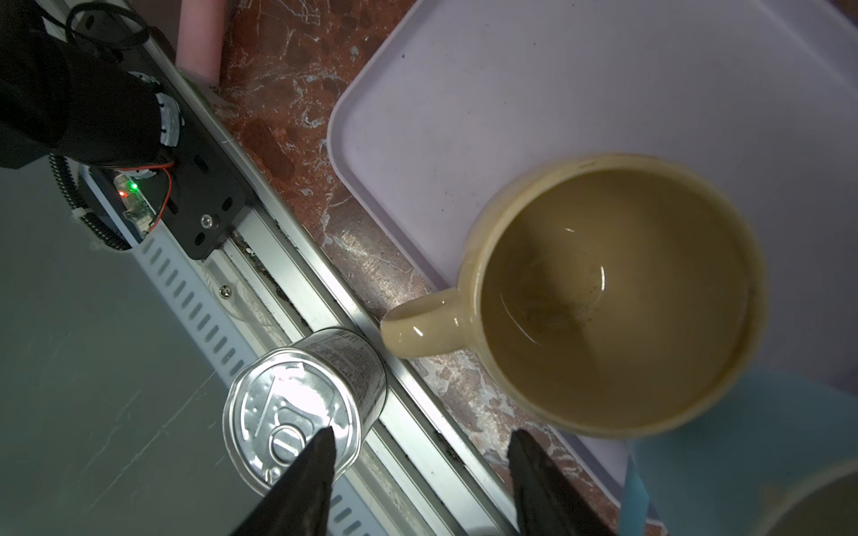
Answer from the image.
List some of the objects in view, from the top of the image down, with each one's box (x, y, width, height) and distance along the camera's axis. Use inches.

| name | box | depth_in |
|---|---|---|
| pink cylindrical object | [176, 0, 51, 86] | 7.9 |
| lavender plastic tray | [328, 0, 530, 393] | 6.1 |
| silver tin can | [223, 328, 164, 166] | 6.1 |

